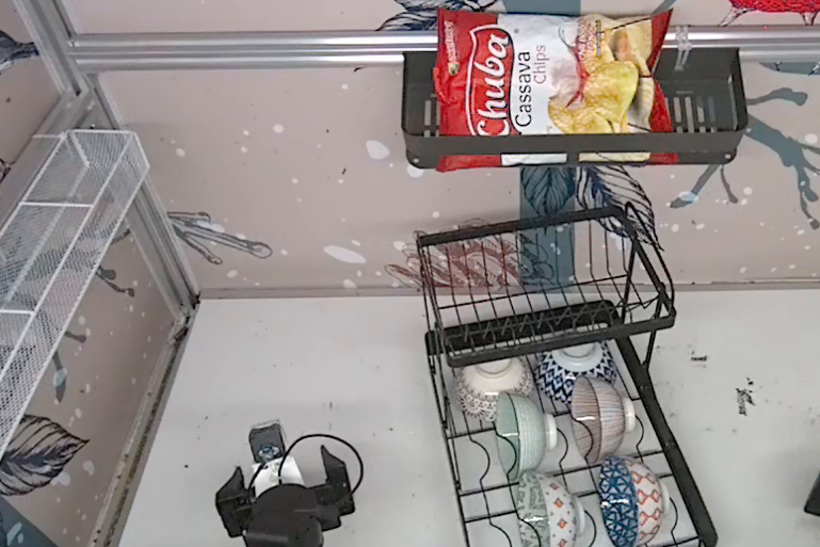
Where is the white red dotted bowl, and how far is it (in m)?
(488, 383), 1.033 m
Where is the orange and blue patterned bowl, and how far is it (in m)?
(560, 369), 1.048 m
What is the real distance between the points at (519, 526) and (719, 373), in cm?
38.1
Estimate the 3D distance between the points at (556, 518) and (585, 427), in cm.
21.3
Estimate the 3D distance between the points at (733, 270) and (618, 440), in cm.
44.0
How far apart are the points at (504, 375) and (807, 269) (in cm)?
56.4
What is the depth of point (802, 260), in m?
1.238
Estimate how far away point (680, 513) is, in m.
0.961
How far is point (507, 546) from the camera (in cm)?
93.2
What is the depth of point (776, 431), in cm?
107.2
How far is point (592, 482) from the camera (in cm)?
98.4
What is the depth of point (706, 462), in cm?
104.8
